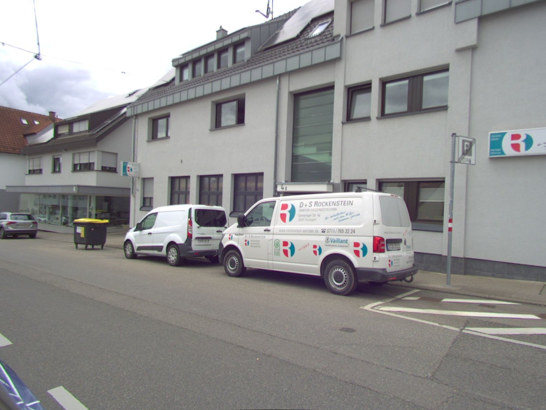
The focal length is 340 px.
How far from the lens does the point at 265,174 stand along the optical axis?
43.4ft

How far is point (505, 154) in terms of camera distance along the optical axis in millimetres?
8100

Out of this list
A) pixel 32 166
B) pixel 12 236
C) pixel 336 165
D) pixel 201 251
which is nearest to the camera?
pixel 201 251

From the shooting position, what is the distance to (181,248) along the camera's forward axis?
32.2 ft

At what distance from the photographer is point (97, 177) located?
24372 millimetres

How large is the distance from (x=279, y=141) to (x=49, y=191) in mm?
20941

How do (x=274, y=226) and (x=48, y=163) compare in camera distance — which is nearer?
(x=274, y=226)

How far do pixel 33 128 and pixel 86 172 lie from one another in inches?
873

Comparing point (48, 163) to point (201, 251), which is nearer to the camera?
point (201, 251)

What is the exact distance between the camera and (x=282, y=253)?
7.30 meters

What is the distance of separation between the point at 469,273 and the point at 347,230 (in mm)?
4497

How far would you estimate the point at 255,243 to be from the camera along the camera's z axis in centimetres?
780

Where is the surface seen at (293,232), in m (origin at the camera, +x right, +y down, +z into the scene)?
(0.43, 0.57, 7.15)

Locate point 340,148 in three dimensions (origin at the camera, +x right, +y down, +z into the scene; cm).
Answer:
(222, -180, 1110)

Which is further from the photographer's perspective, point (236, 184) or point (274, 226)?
point (236, 184)

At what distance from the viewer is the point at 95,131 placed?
1017 inches

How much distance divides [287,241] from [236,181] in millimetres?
7878

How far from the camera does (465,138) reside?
8.79 m

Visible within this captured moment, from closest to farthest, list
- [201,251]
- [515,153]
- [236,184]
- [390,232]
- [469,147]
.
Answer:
[390,232], [469,147], [515,153], [201,251], [236,184]

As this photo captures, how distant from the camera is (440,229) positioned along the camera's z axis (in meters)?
9.16

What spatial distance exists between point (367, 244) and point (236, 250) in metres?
3.77

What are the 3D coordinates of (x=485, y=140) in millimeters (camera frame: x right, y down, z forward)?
(5272, -1541, 8419)

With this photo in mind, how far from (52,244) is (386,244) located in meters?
20.0
